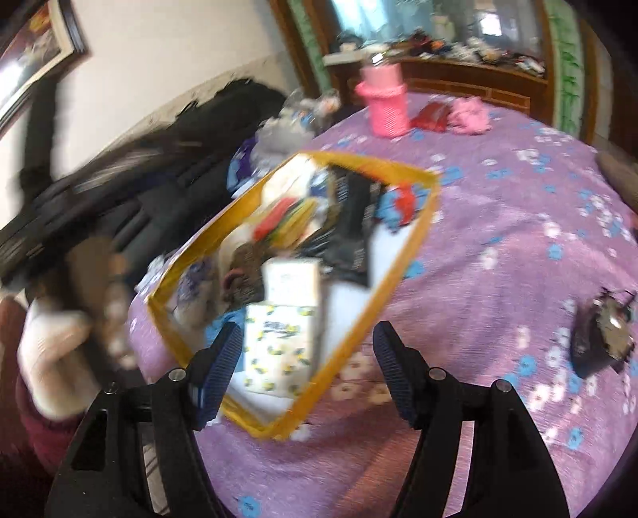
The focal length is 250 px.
What is the depth value of the point at <301, 118>? No need to be exact.
=> ~103 cm
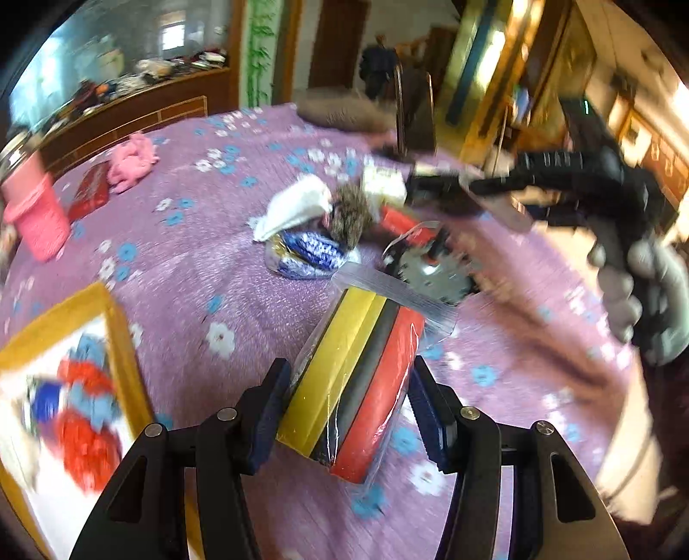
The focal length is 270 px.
What is the depth value of the point at <290, 246>? No need to be exact.
=> ~23 cm
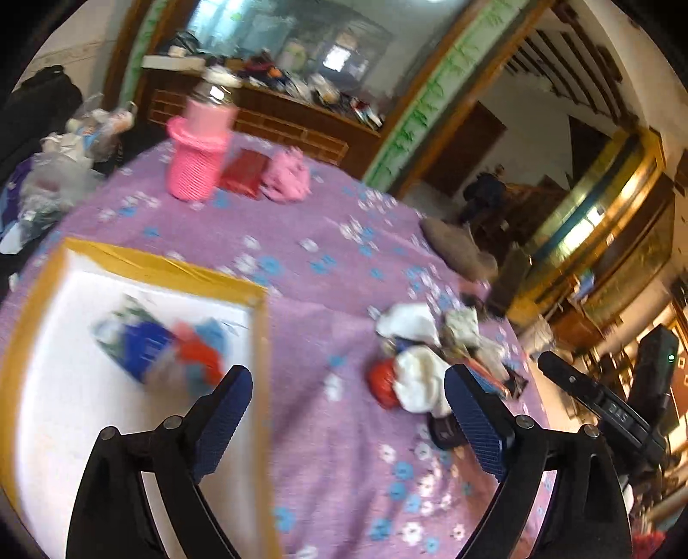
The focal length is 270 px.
What is the depth value of the point at <220, 192>? No need to be exact.
=> ~36 cm
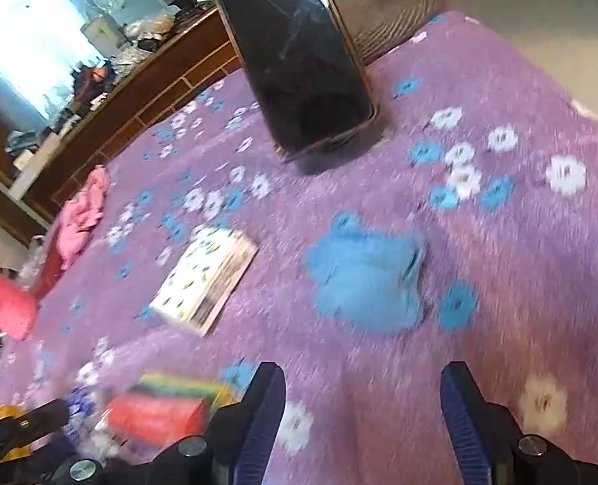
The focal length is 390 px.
What is the depth value of the point at <117, 387>? No need to be exact.
=> ~28 cm
